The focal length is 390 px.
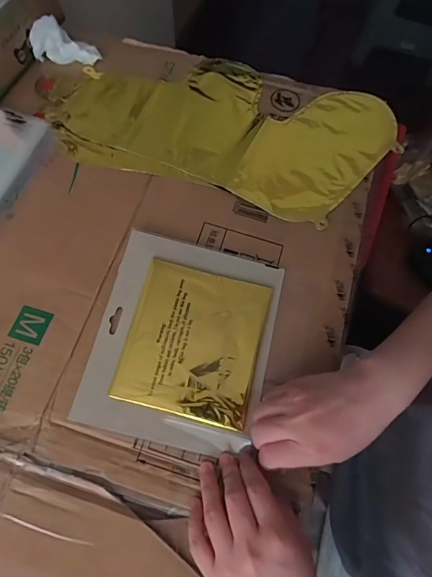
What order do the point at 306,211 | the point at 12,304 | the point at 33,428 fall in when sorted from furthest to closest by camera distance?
1. the point at 306,211
2. the point at 12,304
3. the point at 33,428

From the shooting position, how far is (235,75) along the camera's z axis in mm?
520

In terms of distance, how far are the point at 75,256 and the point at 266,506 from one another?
0.959 feet

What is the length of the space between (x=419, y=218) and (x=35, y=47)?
75.5 cm

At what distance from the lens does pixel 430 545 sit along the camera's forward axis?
0.966ft

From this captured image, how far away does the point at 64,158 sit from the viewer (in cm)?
46.2

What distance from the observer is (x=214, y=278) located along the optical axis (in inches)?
15.81

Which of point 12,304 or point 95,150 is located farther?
point 95,150

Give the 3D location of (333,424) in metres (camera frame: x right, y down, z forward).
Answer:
(0.092, 0.107, 0.308)

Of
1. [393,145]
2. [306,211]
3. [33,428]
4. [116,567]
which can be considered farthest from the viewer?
[393,145]

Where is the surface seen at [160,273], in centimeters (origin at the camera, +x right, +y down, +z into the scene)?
(-5.5, -1.5, 39.4)

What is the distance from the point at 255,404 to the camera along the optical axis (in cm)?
35.1

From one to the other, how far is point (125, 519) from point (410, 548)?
0.762ft

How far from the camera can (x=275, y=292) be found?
403mm

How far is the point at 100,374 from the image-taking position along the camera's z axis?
36.1 centimetres

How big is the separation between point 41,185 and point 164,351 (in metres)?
0.242

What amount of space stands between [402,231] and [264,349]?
0.607 m

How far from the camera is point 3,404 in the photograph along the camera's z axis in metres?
0.352

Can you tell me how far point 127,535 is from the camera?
1.054ft

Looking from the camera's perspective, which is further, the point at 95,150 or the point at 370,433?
the point at 95,150

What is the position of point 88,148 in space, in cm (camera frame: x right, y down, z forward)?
(-15.1, -16.6, 46.5)

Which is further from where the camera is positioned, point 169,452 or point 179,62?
point 179,62
